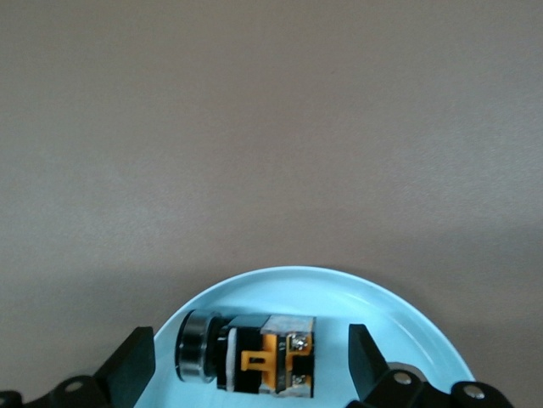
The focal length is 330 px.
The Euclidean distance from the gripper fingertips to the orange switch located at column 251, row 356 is 2 cm.
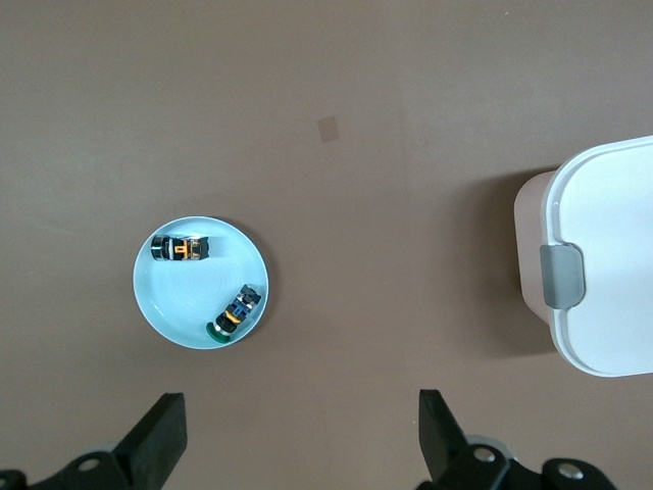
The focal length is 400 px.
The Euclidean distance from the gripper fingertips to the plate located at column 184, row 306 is 43 cm.
